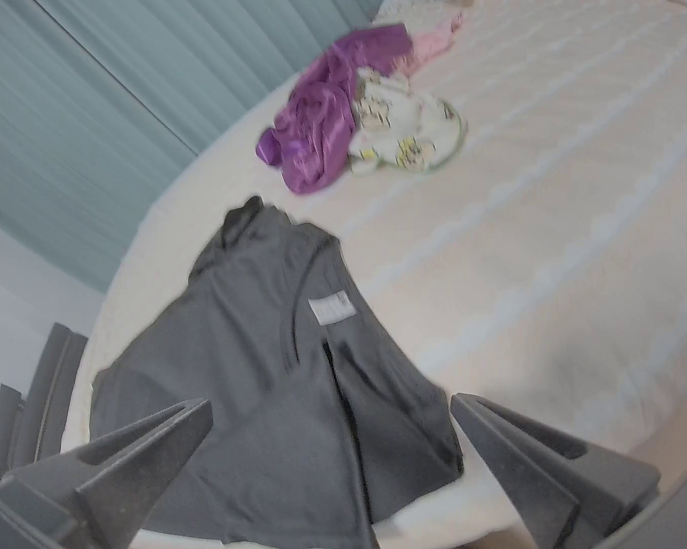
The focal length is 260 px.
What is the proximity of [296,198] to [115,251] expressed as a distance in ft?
7.161

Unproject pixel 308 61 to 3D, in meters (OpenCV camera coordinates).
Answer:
(-0.186, -1.243, 1.249)

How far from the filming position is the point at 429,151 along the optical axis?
25.1 cm

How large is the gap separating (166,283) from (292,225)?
13.28 inches

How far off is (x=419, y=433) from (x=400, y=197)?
19.7 centimetres

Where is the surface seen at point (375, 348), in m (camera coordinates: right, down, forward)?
(0.022, 0.051, 0.175)

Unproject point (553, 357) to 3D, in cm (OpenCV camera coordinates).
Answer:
(11.5, 4.5, 11.8)

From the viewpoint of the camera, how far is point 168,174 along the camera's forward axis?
4.674 ft

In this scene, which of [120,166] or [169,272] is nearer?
[169,272]

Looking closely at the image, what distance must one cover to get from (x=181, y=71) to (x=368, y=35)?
1396 millimetres

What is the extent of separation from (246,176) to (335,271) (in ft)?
1.315

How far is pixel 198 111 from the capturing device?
4.063ft

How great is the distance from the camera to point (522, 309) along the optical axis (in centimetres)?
14.0

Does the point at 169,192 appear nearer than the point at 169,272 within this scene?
No

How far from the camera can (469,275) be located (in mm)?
170

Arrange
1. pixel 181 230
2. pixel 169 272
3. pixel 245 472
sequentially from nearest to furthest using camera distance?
1. pixel 245 472
2. pixel 169 272
3. pixel 181 230

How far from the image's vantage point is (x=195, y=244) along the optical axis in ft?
1.526

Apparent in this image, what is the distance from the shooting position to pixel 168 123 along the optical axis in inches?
47.99

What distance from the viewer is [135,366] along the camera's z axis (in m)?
0.330

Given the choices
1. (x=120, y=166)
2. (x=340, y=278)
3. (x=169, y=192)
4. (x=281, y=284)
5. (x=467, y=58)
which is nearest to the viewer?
(x=340, y=278)

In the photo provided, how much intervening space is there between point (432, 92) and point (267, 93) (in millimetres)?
1391

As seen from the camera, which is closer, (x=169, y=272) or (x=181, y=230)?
(x=169, y=272)

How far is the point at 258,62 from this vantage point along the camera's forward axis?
1167 millimetres
